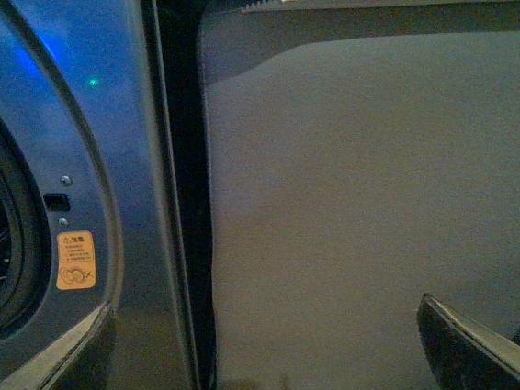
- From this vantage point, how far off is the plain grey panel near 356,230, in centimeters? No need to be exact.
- About 30 cm.
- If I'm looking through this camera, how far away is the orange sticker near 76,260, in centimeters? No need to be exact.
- About 31 cm.
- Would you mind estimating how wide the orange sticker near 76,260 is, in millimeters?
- About 35 mm.
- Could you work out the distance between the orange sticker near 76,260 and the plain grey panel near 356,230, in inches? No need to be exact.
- About 9 in.
